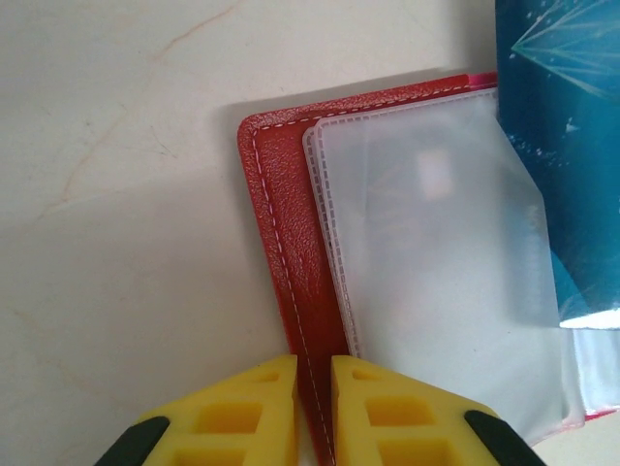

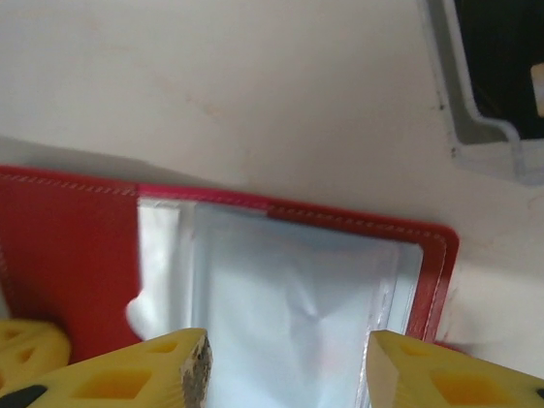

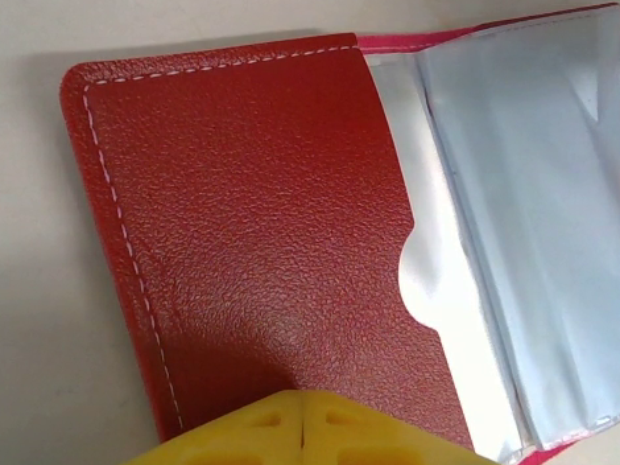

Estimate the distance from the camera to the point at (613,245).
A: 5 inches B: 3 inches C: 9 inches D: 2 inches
A
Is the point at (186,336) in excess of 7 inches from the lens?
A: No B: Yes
A
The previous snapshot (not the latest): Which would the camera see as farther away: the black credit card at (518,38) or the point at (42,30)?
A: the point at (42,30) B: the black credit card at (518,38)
A
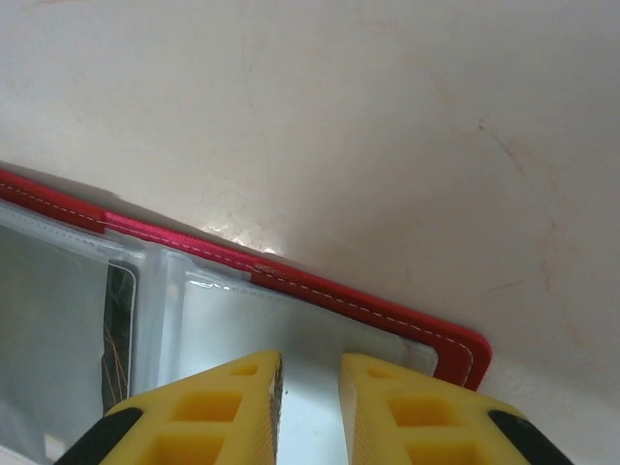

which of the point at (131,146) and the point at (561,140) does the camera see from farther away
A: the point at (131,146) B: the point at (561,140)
A
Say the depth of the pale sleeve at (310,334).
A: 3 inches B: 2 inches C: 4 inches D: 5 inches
C
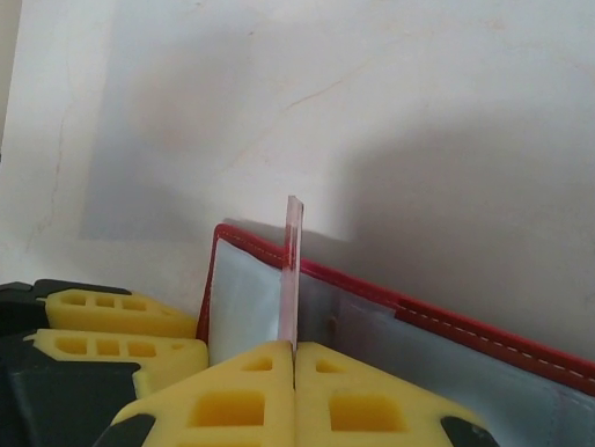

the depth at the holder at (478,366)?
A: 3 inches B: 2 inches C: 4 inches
C
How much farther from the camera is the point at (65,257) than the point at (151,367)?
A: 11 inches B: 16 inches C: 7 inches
C
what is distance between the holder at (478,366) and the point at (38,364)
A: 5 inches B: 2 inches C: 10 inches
A
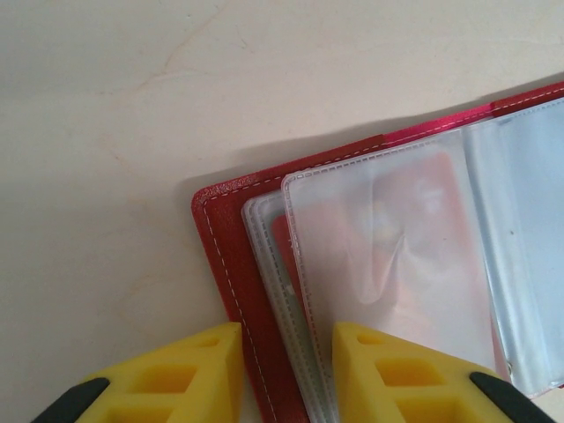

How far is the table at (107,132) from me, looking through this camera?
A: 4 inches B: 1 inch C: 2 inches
A
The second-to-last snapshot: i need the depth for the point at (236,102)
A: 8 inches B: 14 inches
A
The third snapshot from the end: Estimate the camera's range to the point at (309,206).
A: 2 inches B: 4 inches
B
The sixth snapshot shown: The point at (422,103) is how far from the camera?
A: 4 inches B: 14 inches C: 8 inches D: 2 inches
A
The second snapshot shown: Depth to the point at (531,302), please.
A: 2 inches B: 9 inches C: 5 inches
C
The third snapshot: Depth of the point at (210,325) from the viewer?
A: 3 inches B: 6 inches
A
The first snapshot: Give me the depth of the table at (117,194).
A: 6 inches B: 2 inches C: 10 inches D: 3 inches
D
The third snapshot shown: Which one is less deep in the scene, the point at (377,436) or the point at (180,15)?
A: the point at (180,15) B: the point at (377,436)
B
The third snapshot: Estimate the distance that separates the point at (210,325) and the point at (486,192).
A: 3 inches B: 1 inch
A
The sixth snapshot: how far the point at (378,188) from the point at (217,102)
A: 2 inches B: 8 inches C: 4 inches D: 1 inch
A
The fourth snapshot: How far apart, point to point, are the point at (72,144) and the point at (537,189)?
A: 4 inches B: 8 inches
A
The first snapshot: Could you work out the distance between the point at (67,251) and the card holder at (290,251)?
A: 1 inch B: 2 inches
B
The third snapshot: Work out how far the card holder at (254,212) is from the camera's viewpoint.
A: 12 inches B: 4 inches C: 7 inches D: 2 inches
B
